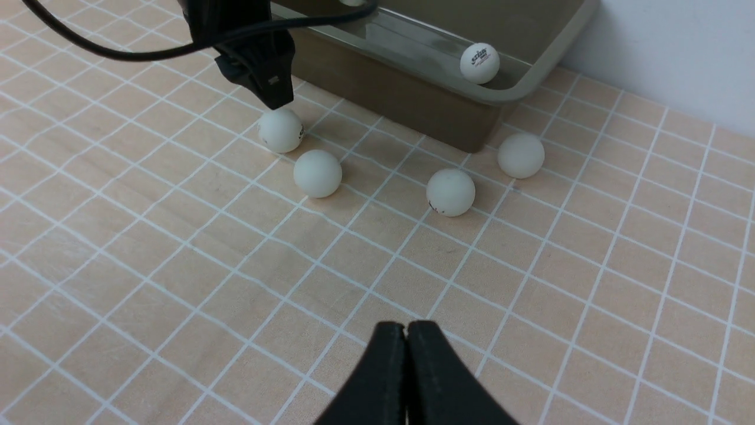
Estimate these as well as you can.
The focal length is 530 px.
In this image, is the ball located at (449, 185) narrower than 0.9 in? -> no
